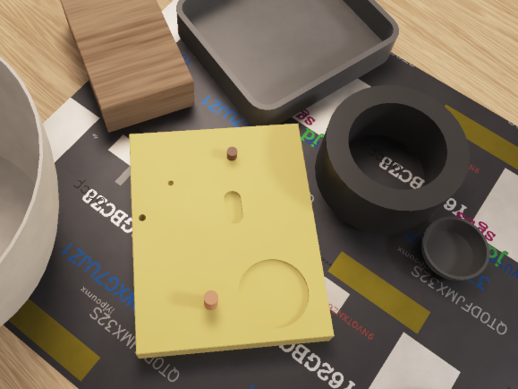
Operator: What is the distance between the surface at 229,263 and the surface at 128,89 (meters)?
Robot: around 0.164 meters
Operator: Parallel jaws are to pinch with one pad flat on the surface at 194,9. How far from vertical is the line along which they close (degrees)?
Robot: around 89°
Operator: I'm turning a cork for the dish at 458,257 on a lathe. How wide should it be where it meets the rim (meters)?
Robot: around 0.047 meters
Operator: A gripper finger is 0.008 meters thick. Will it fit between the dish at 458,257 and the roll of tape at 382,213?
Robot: nope
